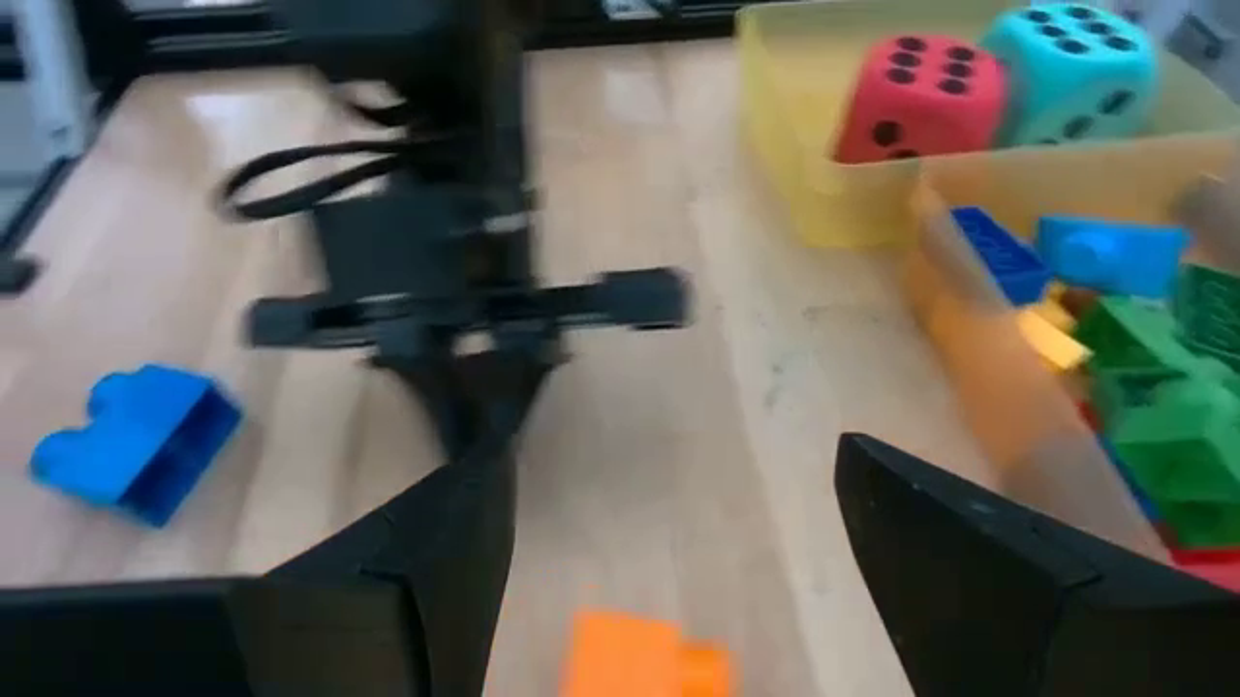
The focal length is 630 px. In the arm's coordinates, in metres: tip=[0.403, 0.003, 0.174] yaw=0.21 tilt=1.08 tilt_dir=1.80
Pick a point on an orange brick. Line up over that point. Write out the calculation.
Orange brick: at (650, 655)
Spot straight below the gripper: (673, 680)
Error right in the picture: about -0.007 m
Error up in the picture: about 0.009 m
Picture right, in the arm's axes = (cos(yaw), sin(yaw)) = (cos(0.21), sin(0.21)) = (0.978, 0.208)
Picture up, in the arm's axes = (-sin(yaw), cos(yaw)) = (-0.208, 0.978)
Move = error right * picture right + error up * picture up = -0.007 * (0.978, 0.208) + 0.009 * (-0.208, 0.978) = (-0.009, 0.007) m
Goal = tip + move = (0.403, 0.003) + (-0.009, 0.007) = (0.394, 0.010) m
Length of the move = sqrt((-0.009)^2 + 0.007^2) = 0.011 m
Lined up before the move (within 0.02 m)? 0.011 < 0.02, so yes
